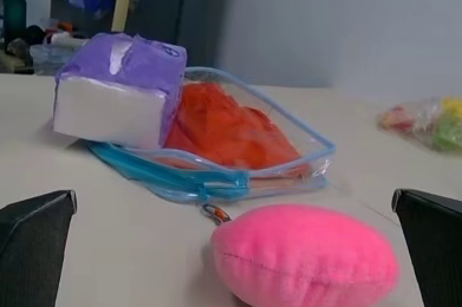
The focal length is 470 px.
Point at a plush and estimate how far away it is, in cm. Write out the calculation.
Pixel: (304, 263)
Endpoints: (215, 263), (397, 263)
Size in the image = 397 - 215 = 182 px
Physical size ≈ 9.2 cm
Distance = focal length × physical size / size in the image = 470 × 9.2 / 182 = 23.8 cm
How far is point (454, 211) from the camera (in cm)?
8.1
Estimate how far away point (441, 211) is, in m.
0.084
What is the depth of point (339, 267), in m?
0.221
